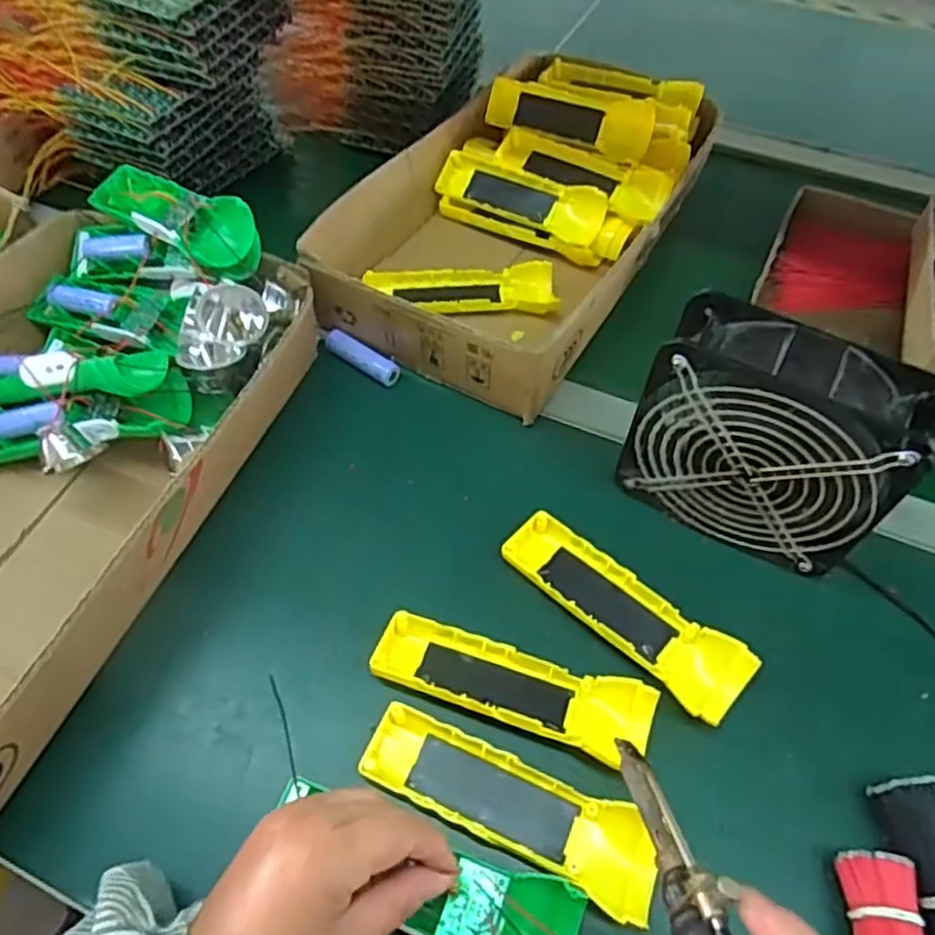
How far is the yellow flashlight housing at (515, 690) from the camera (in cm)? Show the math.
Opposite edges: (383, 631), (650, 736)
Physical size ≈ 16.7 cm
Size in pixels = √((650 - 383)² + (736 - 631)²) = 287 px
Focal length ≈ 700 px
Distance from the camera = focal length · physical size / size in pixels = 700 · 16.7 / 287 = 40.7 cm
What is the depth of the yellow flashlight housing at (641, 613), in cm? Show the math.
Opposite edges: (515, 531), (741, 695)
Physical size ≈ 17.3 cm
Size in pixels = √((741 - 515)² + (695 - 531)²) = 279 px
Distance from the camera = focal length · physical size / size in pixels = 700 · 17.3 / 279 = 43.4 cm
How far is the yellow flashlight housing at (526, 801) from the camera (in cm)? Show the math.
Opposite edges: (377, 724), (655, 883)
Physical size ≈ 17.1 cm
Size in pixels = √((655 - 377)² + (883 - 724)²) = 320 px
Distance from the camera = focal length · physical size / size in pixels = 700 · 17.1 / 320 = 37.4 cm
